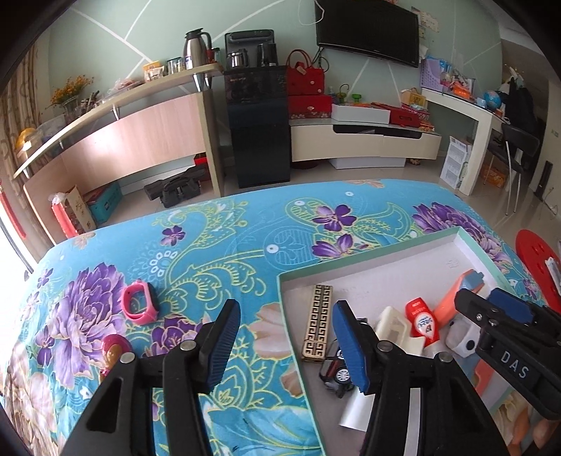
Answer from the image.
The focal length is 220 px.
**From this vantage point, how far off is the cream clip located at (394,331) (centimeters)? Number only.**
15.9

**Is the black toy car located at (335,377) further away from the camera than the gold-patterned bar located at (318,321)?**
no

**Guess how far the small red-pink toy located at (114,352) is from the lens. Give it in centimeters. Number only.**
14.1

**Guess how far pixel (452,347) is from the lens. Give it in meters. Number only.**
0.149

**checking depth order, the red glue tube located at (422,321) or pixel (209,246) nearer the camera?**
red glue tube located at (422,321)

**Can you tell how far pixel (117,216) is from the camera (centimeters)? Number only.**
113.6

